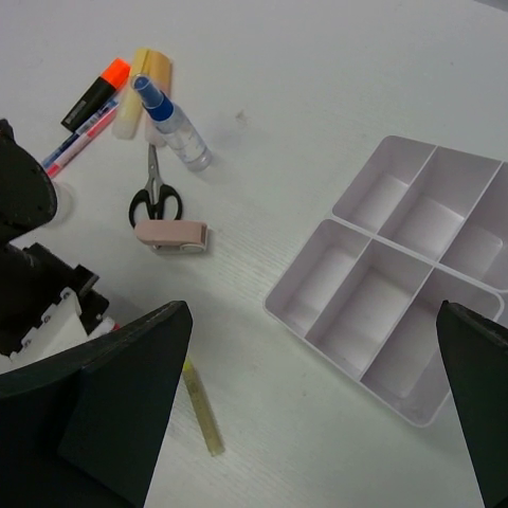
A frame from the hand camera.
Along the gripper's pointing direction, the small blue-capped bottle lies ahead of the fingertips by 25.6 cm.
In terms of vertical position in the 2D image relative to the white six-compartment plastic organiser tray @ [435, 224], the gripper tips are further down.
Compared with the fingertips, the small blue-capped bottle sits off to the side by 12.9 cm left.
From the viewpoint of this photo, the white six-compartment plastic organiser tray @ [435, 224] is 41.0 cm away.
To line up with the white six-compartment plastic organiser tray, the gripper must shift right.
